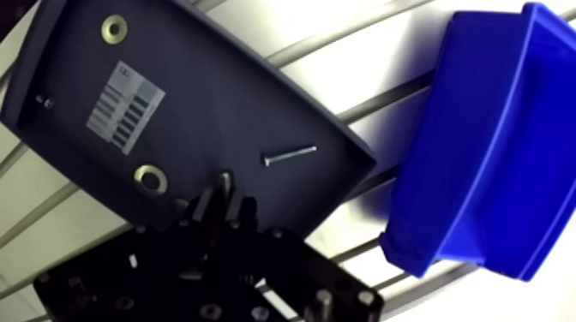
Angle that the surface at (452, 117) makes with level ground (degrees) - 90°
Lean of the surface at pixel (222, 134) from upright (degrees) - 88°
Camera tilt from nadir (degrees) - 22°
